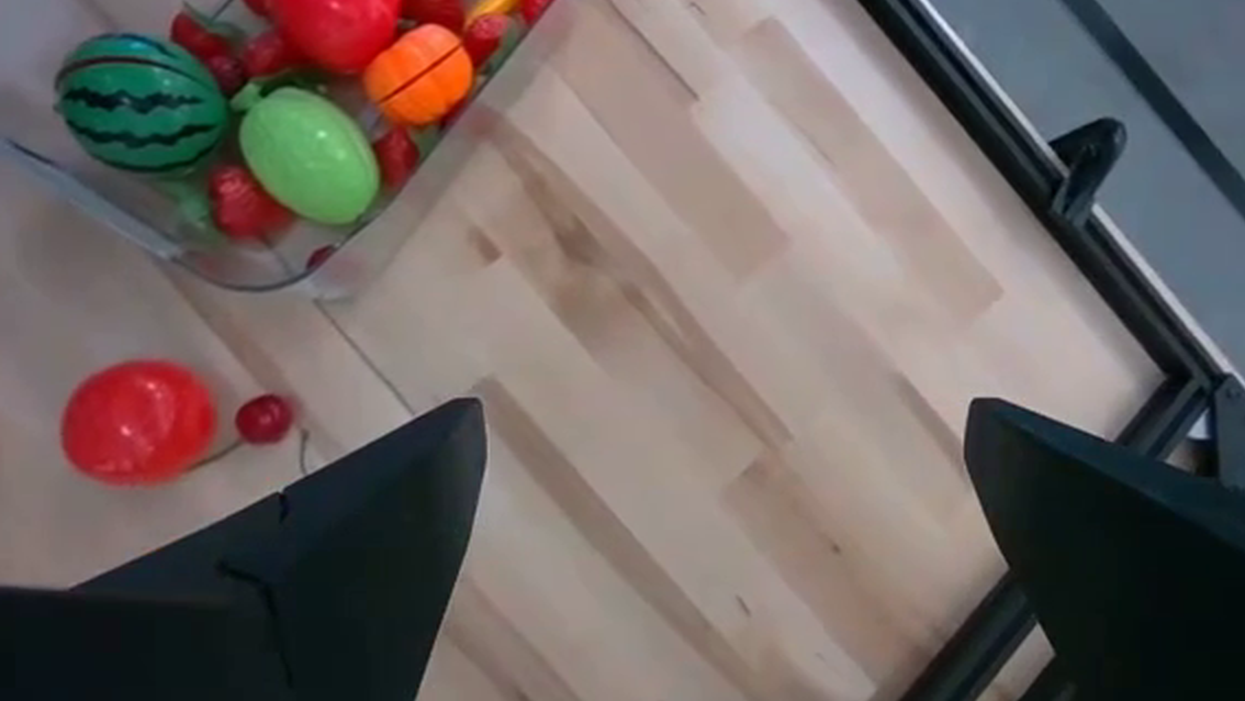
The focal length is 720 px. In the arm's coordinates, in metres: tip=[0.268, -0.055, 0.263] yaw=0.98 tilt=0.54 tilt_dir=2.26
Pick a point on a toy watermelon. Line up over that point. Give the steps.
Toy watermelon: at (143, 108)
Spot straight below the gripper: (610, 424)
Gap right in the image: about -0.204 m
Gap up in the image: about 0.130 m
Image right, in the arm's axes = (cos(yaw), sin(yaw)) = (cos(0.98), sin(0.98)) = (0.557, 0.830)
Image up, in the arm's axes = (-sin(yaw), cos(yaw)) = (-0.830, 0.557)
Move = gap right * image right + gap up * image up = -0.204 * (0.557, 0.830) + 0.130 * (-0.830, 0.557) = (-0.222, -0.097) m
New position = tip + move = (0.268, -0.055) + (-0.222, -0.097) = (0.046, -0.152) m
Distance to move = sqrt((-0.222)^2 + (-0.097)^2) = 0.242 m
Lined up before the move (within 0.02 m)? 0.242 >= 0.02, so no
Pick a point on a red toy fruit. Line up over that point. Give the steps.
Red toy fruit: at (139, 416)
Spot straight below the gripper: (610, 424)
Gap right in the image: about -0.200 m
Gap up in the image: about 0.002 m
Image right, in the arm's axes = (cos(yaw), sin(yaw)) = (cos(0.98), sin(0.98)) = (0.557, 0.830)
Image up, in the arm's axes = (-sin(yaw), cos(yaw)) = (-0.830, 0.557)
Move = gap right * image right + gap up * image up = -0.200 * (0.557, 0.830) + 0.002 * (-0.830, 0.557) = (-0.113, -0.165) m
New position = tip + move = (0.268, -0.055) + (-0.113, -0.165) = (0.155, -0.220) m
Distance to move = sqrt((-0.113)^2 + (-0.165)^2) = 0.200 m
Lined up before the move (within 0.02 m)? 0.200 >= 0.02, so no
